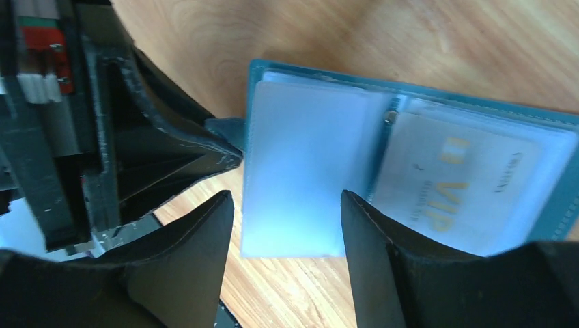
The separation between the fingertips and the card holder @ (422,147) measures 2.9 inches.
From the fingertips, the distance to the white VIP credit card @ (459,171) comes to 3.3 inches.
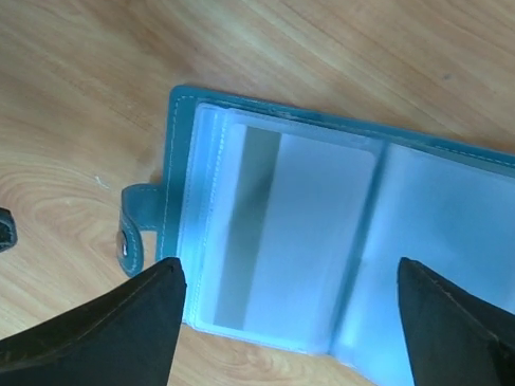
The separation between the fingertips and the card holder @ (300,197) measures 1.4 inches.
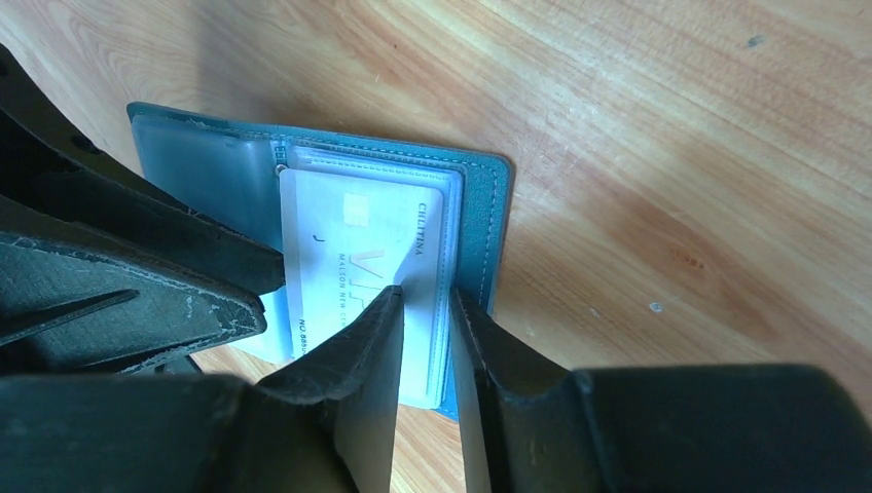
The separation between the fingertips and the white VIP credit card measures 1.2 inches.
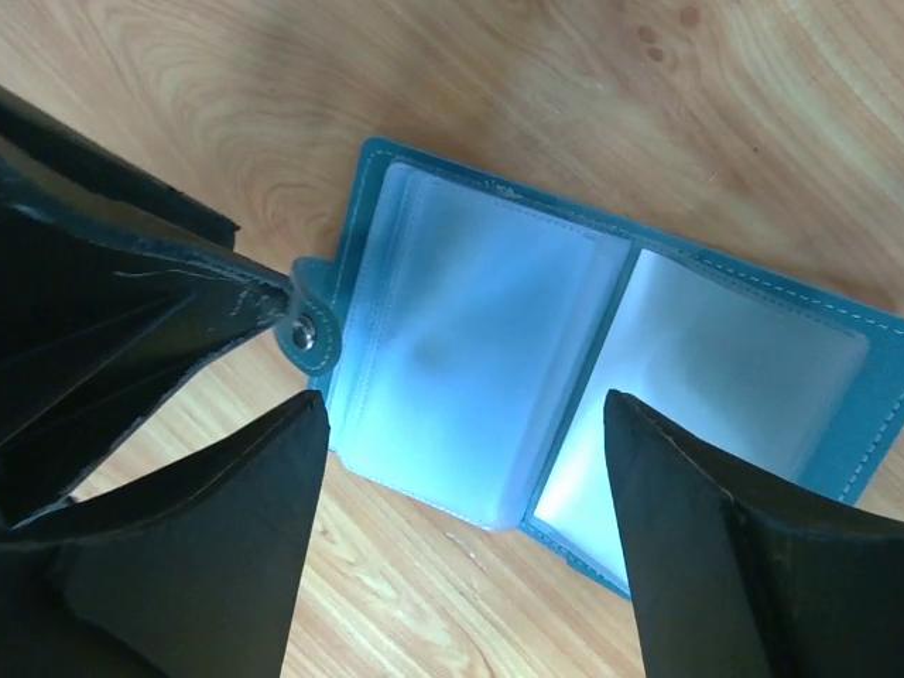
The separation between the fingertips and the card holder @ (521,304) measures 1.5 inches.
